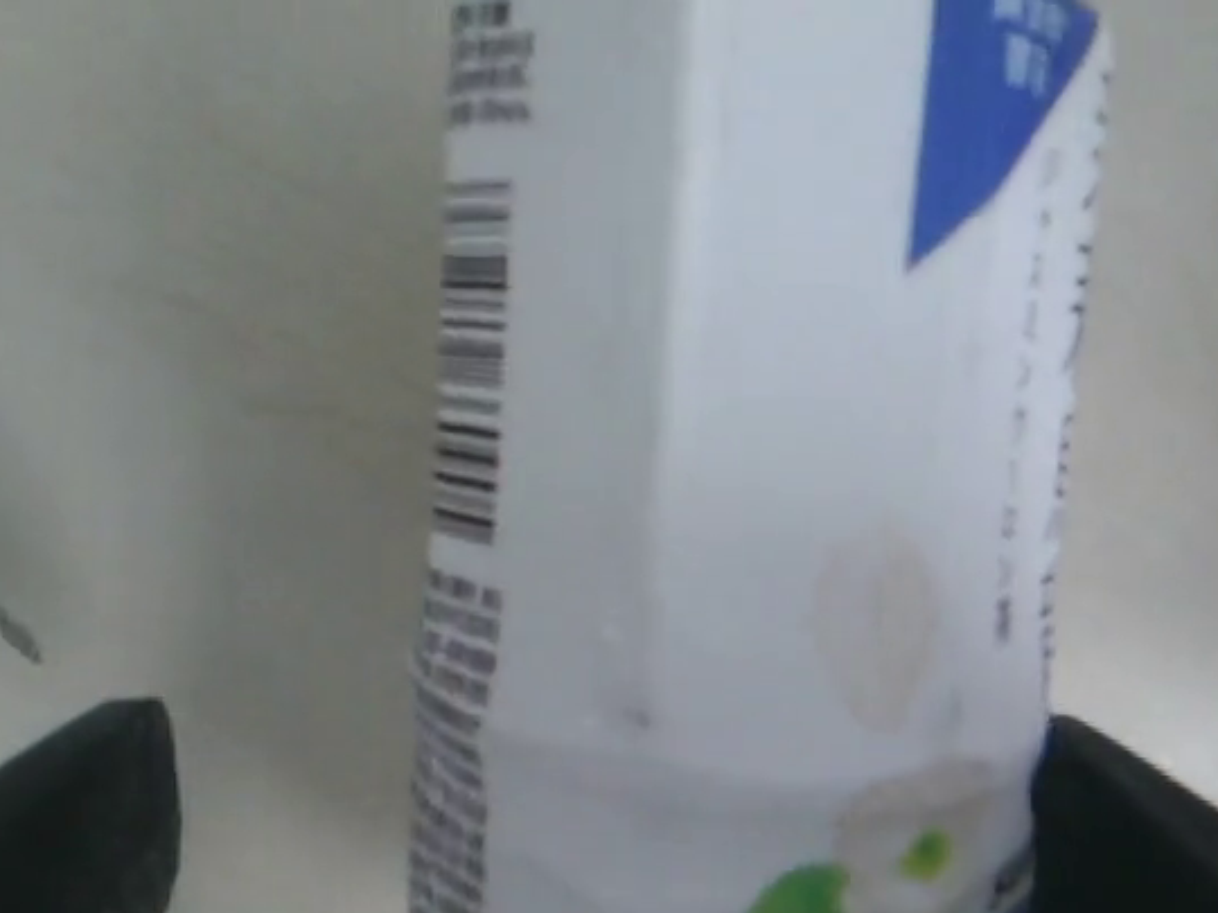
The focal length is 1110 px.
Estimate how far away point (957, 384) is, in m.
0.09
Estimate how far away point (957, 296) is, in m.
0.09
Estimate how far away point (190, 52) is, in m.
0.13
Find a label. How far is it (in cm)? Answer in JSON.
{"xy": [734, 521], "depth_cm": 8.4}
